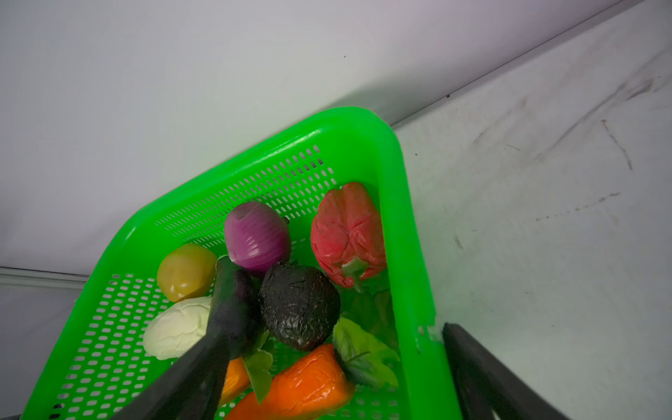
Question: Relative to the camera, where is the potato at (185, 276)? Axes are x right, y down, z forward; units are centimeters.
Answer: (-16.8, 7.9, 27.1)

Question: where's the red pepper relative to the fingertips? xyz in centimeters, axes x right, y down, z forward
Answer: (1.1, -3.1, 7.4)

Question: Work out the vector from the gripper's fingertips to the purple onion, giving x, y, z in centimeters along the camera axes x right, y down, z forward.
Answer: (-6.3, -2.1, 11.0)

